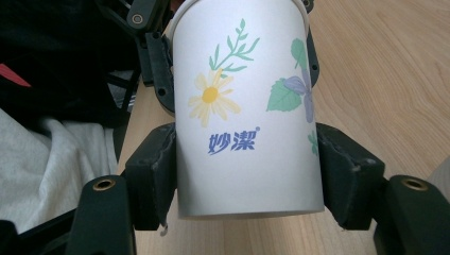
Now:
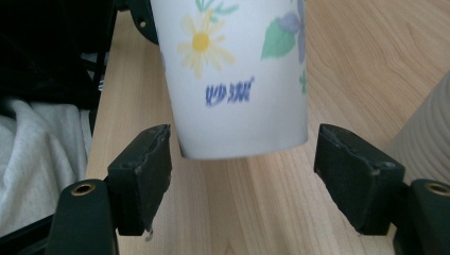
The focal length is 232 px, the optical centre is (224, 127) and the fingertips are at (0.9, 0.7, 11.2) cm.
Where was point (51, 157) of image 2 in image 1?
[80, 172]
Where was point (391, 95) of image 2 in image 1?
[416, 137]
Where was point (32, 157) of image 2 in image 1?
[65, 171]
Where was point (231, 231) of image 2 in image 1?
out of view
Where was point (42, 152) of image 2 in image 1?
[73, 167]
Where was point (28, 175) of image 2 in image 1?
[61, 187]
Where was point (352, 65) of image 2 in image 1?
[376, 103]
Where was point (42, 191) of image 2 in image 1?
[72, 202]
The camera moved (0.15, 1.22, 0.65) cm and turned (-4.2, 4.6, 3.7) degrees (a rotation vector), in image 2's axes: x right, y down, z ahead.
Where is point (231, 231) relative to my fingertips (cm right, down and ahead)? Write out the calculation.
Match in image 1: out of view, so can't triangulate
Depth ~ 16.7 cm
Right of the camera = (x - centre x) * depth / focal length = (231 - 224) * 16.7 / 232 = 0.5 cm
Down from the camera = (y - centre y) * depth / focal length = (231 - 127) * 16.7 / 232 = 7.5 cm
From the fingertips = (right, down, depth) - fingertips = (0.5, 7.5, 16.7) - (0.9, 0.7, 11.2) = (-0.4, 6.8, 5.5) cm
Between the fingers? no
